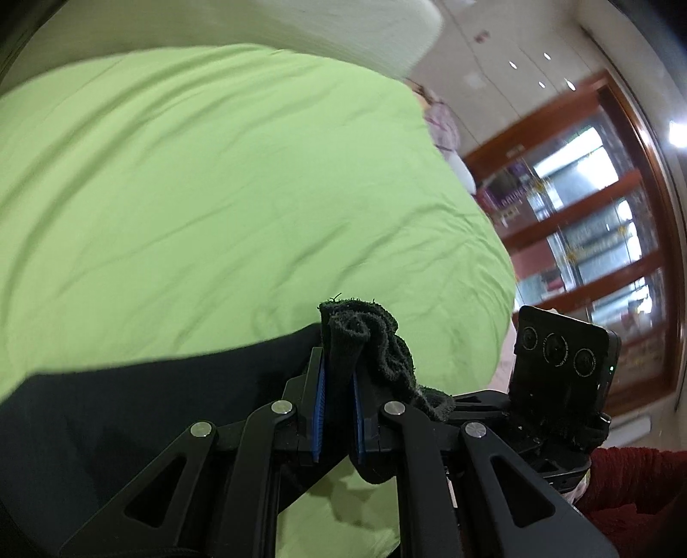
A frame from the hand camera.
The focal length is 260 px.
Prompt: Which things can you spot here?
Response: There is a dark garment, a light green sheet, black gripper jaws, a black device with round lenses, a dark red sleeve and a wooden frame with glass panes.

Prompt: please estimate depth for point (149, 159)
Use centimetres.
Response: 18.2 centimeters

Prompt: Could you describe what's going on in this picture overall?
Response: A black gripper is pinching a bunched-up part of a dark piece of fabric that lies on a light green sheet. Another black device with round lenses is on the right, near a dark red sleeve. A wooden-framed window or door with glass panes is in the background.

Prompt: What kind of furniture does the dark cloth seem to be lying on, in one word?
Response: Bed

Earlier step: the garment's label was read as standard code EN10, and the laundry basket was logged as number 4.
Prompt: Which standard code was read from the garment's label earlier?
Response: The code read from the label was EN10.

